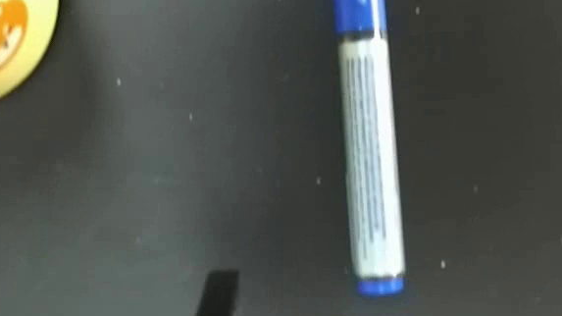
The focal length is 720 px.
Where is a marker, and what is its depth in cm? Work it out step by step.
Position in the image: (375, 222)
Opposite edges: (343, 112), (392, 108)
Apparent size = sqrt((392 - 343)^2 + (112 - 108)^2) = 49 px
Real size: about 1.7 cm
Depth = focal length * real size / apparent size = 720 * 1.7 / 49 = 25.0 cm
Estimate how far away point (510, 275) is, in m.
0.268
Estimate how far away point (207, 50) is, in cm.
26.0
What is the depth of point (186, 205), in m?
0.265
